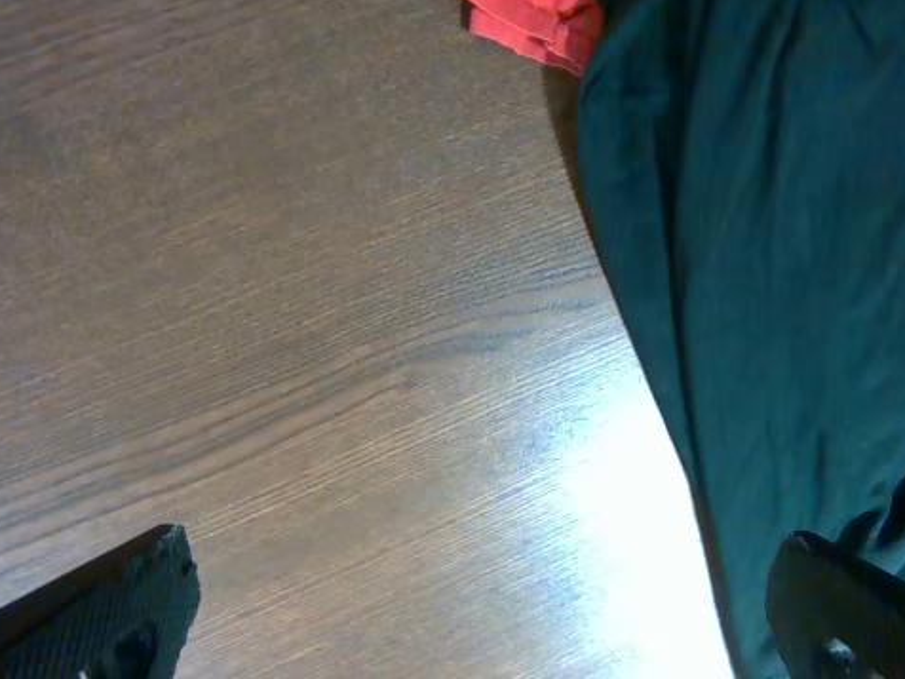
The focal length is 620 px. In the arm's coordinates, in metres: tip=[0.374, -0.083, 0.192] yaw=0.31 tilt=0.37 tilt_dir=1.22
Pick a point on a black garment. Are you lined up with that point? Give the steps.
Black garment: at (873, 421)
Where the gripper would land: (385, 349)
Error right in the picture ≈ 0.265 m
Error up in the picture ≈ -0.046 m
Picture right, in the arm's axes = (cos(yaw), sin(yaw)) = (cos(0.31), sin(0.31)) = (0.952, 0.305)
Picture up, in the arm's axes = (-sin(yaw), cos(yaw)) = (-0.305, 0.952)
Move = error right × picture right + error up × picture up = 0.265 × (0.952, 0.305) + (-0.046) × (-0.305, 0.952) = (0.266, 0.037) m
Goal = tip + move = (0.374, -0.083) + (0.266, 0.037) = (0.640, -0.046) m
Length of the move = √(0.266² + 0.037²) = 0.269 m
Lined up (within 0.02 m)? 0.269 ≥ 0.02, so no
